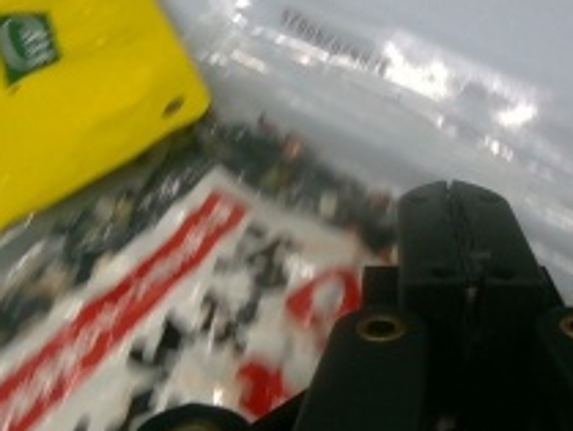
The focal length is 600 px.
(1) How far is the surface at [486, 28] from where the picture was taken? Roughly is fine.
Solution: ~21 centimetres
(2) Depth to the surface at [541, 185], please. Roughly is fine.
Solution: ~18 centimetres
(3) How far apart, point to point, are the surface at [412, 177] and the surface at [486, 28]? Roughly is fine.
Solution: ~7 centimetres
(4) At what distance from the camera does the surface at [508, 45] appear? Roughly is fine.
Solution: ~21 centimetres
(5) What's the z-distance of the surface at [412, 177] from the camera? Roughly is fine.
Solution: ~18 centimetres
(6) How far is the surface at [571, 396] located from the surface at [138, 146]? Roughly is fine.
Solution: ~14 centimetres
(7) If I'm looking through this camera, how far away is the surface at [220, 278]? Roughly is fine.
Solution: ~15 centimetres
